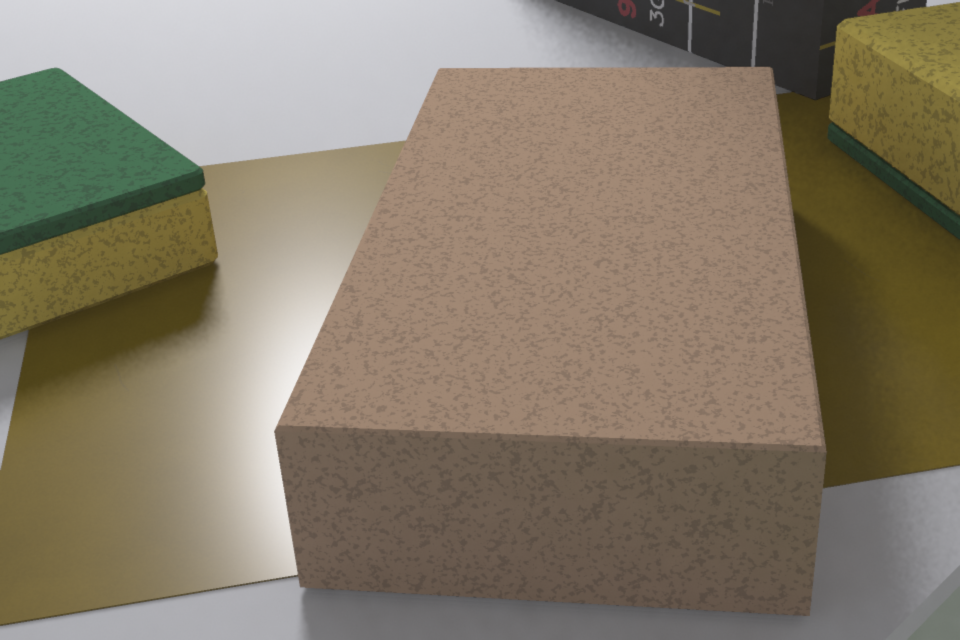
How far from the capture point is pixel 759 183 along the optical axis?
31.6 cm

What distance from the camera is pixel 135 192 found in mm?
355

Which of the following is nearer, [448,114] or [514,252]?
[514,252]

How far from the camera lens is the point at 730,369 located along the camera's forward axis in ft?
0.82

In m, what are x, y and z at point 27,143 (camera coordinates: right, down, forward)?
(-0.133, -0.052, 0.387)

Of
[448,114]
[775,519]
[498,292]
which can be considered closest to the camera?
[775,519]

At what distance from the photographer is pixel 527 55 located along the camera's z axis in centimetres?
51.6

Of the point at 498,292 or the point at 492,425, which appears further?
the point at 498,292

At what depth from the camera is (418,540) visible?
250 millimetres

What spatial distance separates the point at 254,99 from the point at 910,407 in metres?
0.28

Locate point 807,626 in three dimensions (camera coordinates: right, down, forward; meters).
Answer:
(0.061, 0.057, 0.246)

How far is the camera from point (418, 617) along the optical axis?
25.4 cm

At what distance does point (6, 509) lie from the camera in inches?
11.36

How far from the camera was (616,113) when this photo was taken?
14.09 inches

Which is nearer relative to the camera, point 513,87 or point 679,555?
point 679,555

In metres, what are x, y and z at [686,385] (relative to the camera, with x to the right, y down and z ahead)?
(0.038, 0.012, 0.245)

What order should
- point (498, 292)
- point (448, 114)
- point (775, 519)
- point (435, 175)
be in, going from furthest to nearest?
point (448, 114) > point (435, 175) > point (498, 292) > point (775, 519)

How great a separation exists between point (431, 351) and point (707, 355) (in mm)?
54

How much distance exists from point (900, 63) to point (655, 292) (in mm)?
151

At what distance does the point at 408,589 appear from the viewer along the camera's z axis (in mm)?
257

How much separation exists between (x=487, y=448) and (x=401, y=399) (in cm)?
2.0

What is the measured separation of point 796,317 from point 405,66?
0.928ft

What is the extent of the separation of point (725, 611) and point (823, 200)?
0.18 metres
